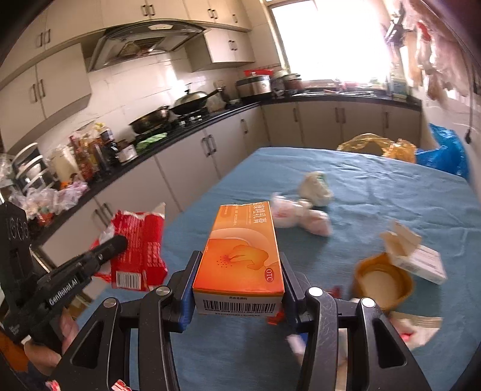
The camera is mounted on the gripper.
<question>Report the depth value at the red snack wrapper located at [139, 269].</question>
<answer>The distance between the lens and the red snack wrapper located at [139, 269] is 5.9 inches.</answer>
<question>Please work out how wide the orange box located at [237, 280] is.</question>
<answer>The real width of the orange box located at [237, 280] is roughly 1.7 inches.</answer>
